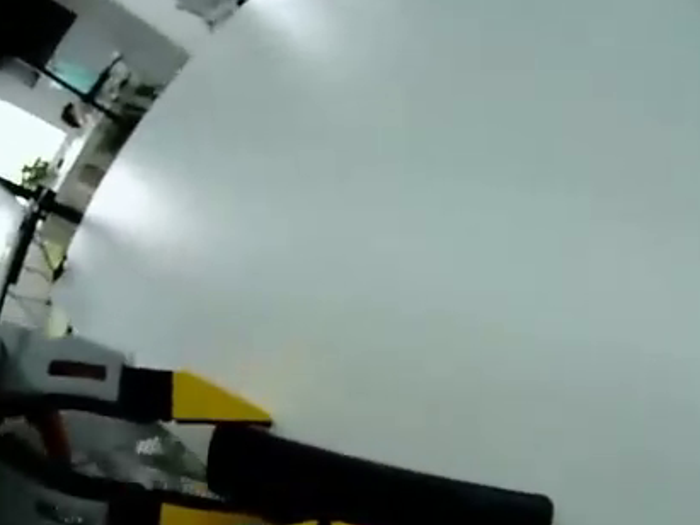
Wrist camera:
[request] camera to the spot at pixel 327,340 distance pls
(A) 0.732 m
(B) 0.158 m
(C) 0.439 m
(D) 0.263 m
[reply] B
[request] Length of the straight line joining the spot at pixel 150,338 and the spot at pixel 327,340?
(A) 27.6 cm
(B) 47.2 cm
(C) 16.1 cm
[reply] C
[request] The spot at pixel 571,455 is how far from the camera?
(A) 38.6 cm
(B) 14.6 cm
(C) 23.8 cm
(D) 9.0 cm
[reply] D
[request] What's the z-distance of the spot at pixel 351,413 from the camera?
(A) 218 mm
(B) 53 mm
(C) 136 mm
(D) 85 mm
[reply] C
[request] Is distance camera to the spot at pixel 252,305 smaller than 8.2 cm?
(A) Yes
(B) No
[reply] B
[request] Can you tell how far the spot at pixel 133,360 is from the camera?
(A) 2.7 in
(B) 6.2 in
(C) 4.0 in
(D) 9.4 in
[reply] D
